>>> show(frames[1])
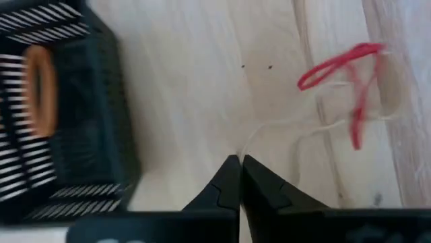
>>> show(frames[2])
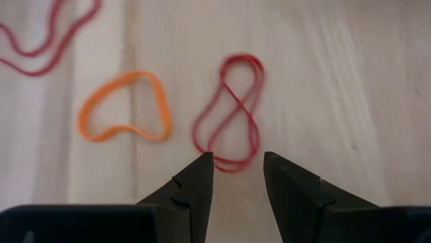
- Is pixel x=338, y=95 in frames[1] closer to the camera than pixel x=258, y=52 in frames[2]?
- no
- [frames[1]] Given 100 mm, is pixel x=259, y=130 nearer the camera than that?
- no
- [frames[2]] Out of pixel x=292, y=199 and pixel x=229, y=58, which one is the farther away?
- pixel x=229, y=58
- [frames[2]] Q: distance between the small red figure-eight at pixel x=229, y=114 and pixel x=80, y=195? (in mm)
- roughly 108 mm
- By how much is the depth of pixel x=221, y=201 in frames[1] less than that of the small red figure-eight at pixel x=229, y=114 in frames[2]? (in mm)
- 74 mm
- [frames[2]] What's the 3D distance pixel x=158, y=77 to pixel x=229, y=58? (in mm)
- roughly 49 mm
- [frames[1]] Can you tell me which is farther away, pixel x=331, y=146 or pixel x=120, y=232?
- pixel x=331, y=146
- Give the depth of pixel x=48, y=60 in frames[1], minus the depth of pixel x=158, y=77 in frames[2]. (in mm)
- 31 mm
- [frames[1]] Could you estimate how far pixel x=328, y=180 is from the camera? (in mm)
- roughly 174 mm
